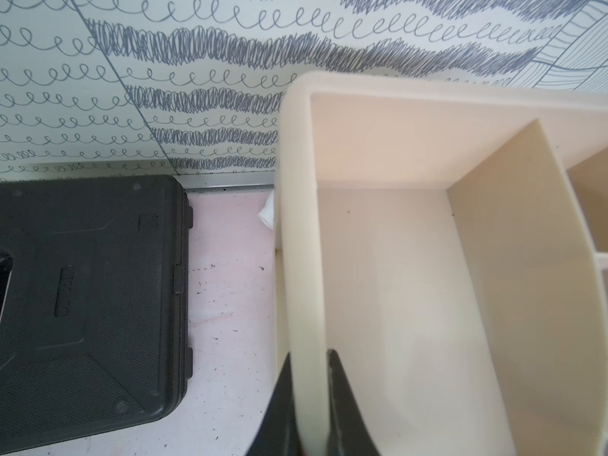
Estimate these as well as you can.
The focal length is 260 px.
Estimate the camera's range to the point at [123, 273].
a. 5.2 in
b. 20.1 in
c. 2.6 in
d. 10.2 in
d
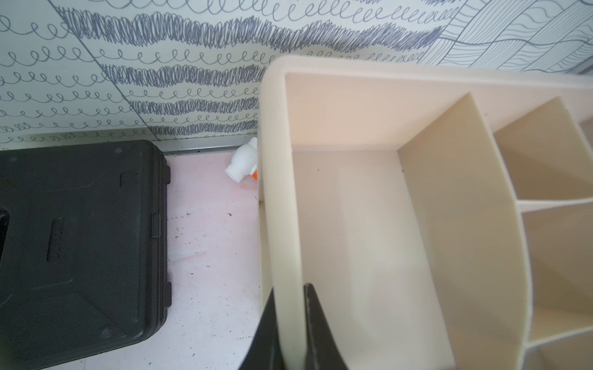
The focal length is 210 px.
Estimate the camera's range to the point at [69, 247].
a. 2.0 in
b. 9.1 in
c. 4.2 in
b
